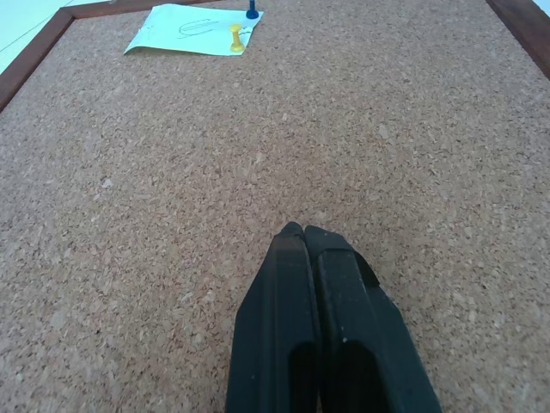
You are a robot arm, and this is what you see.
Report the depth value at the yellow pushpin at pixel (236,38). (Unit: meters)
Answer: About 0.184 m
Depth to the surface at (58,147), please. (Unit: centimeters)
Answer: About 15.0 cm
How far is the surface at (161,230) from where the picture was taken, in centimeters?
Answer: About 11.6 cm
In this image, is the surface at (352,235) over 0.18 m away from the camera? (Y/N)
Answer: N
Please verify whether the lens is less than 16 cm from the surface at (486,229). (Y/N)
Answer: Y
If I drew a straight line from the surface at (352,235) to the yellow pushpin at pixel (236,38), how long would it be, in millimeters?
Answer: About 135 mm
